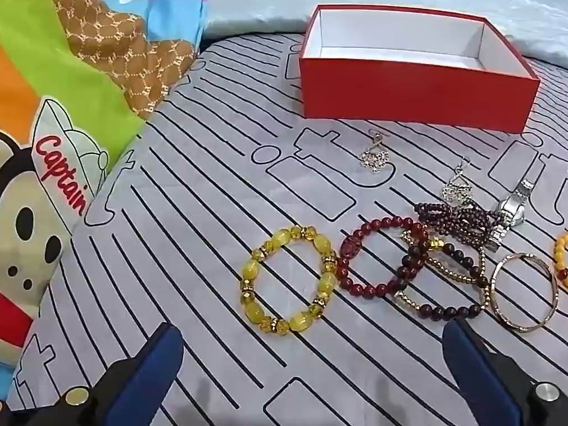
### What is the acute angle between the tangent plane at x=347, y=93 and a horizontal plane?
Approx. 89°.

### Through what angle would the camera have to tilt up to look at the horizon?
Approx. 50°.

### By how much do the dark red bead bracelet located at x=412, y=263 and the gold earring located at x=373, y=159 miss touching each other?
Approx. 62 mm.

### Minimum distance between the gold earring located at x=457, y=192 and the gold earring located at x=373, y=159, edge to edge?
Approx. 54 mm.

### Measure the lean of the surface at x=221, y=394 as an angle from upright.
Approx. 90°.

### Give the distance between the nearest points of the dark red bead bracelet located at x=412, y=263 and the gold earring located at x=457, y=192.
Approx. 48 mm.

